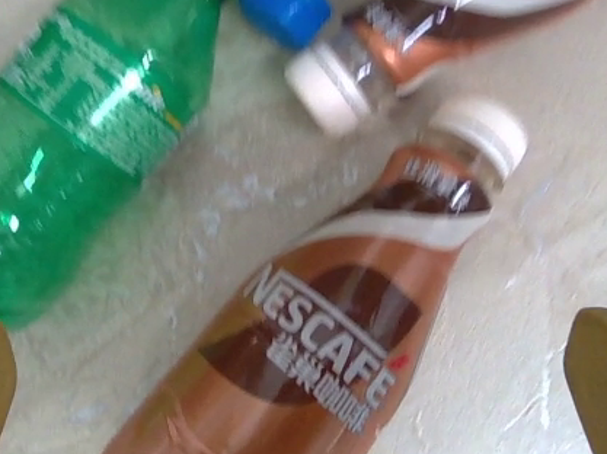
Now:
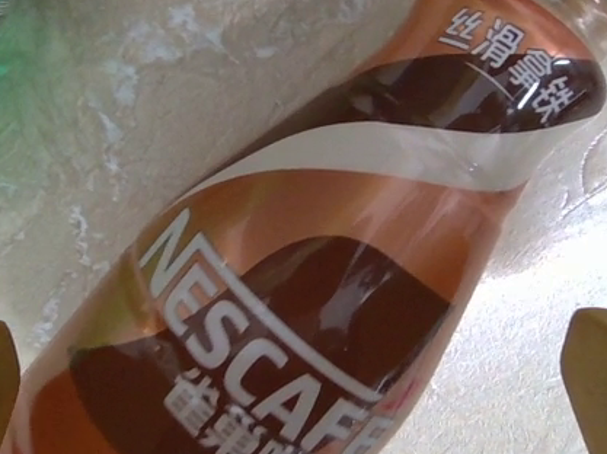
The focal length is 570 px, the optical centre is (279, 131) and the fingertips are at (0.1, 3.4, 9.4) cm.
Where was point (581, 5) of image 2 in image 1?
[471, 160]
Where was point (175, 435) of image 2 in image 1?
[273, 372]
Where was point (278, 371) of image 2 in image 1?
[330, 331]
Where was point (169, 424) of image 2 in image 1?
[270, 365]
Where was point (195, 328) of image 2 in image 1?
[283, 312]
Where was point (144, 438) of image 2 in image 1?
[255, 377]
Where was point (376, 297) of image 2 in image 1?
[380, 297]
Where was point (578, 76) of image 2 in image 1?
[473, 191]
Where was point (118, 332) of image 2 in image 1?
[234, 327]
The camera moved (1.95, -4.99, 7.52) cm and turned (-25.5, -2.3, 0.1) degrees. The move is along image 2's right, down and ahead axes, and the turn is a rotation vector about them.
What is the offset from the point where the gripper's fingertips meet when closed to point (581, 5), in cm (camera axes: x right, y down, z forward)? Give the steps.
In image 1: (471, 160)
Lens distortion: small
Without the rotation = (471, 160) rotated by (25.5, 2.3, -0.1) degrees = (514, -108)
Disparity in y = -108 - 5 = -113 px
Pixels from centre = -108 - 131 = -239 px
Depth = (focal length * move down - pixels from centre * move ahead) / disparity = (570 * (-4.99) - (-239) * 7.52) / (-113) = (-2844.3 - (-1797.28)) / (-113) = -1047.02 / (-113) = 9.3 cm
Right of the camera = (x - centre x) * depth / focal length = (581 - 279) * 9.3 / 570 = 4.9 cm
Down from the camera = (y - centre y) * depth / focal length = (5 - 131) * 9.3 / 570 = -2.1 cm
From the fingertips = (right, down, depth) - fingertips = (4.9, -2.1, 9.3) - (0.1, 3.4, 9.4) = (4.8, -5.5, -0.1) cm
Between the fingers? no
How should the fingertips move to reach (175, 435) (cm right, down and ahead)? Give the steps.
In image 1: (273, 372)
Lens distortion: small
Without the rotation = (273, 372) rotated by (25.5, 2.3, -0.1) degrees = (296, 105)
Disparity in y = 105 - 435 = -330 px
Pixels from centre = 105 - 131 = -26 px
Depth = (focal length * move down - pixels from centre * move ahead) / disparity = (570 * (-4.99) - (-26) * 7.52) / (-330) = (-2844.3 - (-195.52)) / (-330) = -2648.78 / (-330) = 8.0 cm
Right of the camera = (x - centre x) * depth / focal length = (175 - 279) * 8.0 / 570 = -1.5 cm
Down from the camera = (y - centre y) * depth / focal length = (435 - 131) * 8.0 / 570 = 4.3 cm
From the fingertips = (right, down, depth) - fingertips = (-1.5, 4.3, 8.0) - (0.1, 3.4, 9.4) = (-1.6, 0.9, -1.4) cm
Between the fingers? yes
